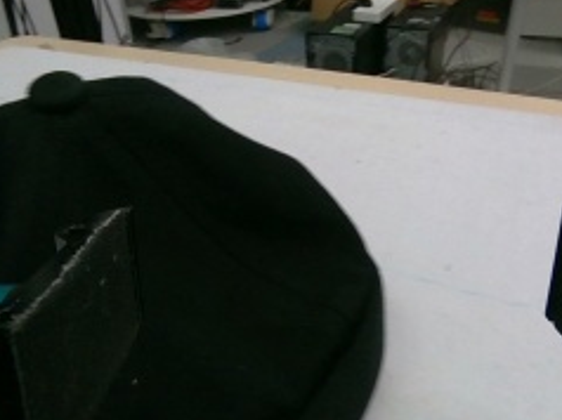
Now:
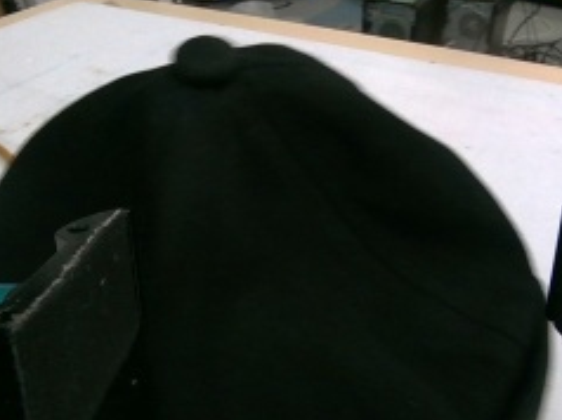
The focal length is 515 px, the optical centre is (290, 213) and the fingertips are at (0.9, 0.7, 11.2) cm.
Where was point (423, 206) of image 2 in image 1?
[259, 205]
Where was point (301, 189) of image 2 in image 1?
[149, 196]
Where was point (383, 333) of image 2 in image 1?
[224, 313]
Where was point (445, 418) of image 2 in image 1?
[269, 379]
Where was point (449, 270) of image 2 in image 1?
[287, 258]
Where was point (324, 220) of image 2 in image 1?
[172, 221]
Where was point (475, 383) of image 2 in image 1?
[299, 349]
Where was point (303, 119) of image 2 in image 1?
[148, 137]
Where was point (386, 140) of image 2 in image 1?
[221, 151]
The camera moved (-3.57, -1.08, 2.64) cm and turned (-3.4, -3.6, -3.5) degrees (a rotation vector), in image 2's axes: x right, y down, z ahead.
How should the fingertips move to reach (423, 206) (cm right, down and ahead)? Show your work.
Same point in image 1: (259, 205)
Lens distortion: small
Corrected for the turn = (259, 205) rotated by (3.4, 3.6, 3.5) degrees = (293, 174)
Shift in x = 293 - 423 = -130 px
Pixels from centre = 293 - 290 = 3 px
Depth = (focal length * move right - pixels from centre * move ahead) / shift = (515 * (-3.57) - 3 * 2.64) / (-130) = (-1838.55 - 7.92) / (-130) = -1846.47 / (-130) = 14.2 cm
Right of the camera = (x - centre x) * depth / focal length = (423 - 290) * 14.2 / 515 = 3.7 cm
Down from the camera = (y - centre y) * depth / focal length = (206 - 213) * 14.2 / 515 = -0.2 cm
Offset = (right, down, depth) - fingertips = (3.7, -0.2, 14.2) - (0.9, 0.7, 11.2) = (2.8, -0.9, 3.0) cm
Would closing now pinch that exact spot? no
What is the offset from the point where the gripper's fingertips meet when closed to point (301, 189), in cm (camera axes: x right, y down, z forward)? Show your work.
Same point in image 1: (149, 196)
Lens distortion: small
Corrected for the turn = (149, 196) rotated by (3.4, 3.6, 3.5) degrees = (185, 158)
Shift in x = 185 - 301 = -116 px
Pixels from centre = 185 - 290 = -105 px
Depth = (focal length * move right - pixels from centre * move ahead) / shift = (515 * (-3.57) - (-105) * 2.64) / (-116) = (-1838.55 - (-277.2)) / (-116) = -1561.35 / (-116) = 13.5 cm
Right of the camera = (x - centre x) * depth / focal length = (301 - 290) * 13.5 / 515 = 0.3 cm
Down from the camera = (y - centre y) * depth / focal length = (189 - 213) * 13.5 / 515 = -0.6 cm
Offset = (right, down, depth) - fingertips = (0.3, -0.6, 13.5) - (0.9, 0.7, 11.2) = (-0.6, -1.3, 2.3) cm
Would closing now pinch that exact spot? no
